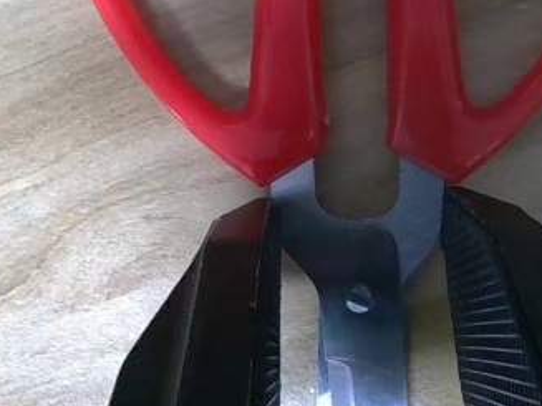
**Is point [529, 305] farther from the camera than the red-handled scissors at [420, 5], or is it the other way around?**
red-handled scissors at [420, 5]

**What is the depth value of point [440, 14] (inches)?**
3.8

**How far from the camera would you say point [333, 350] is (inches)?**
4.0

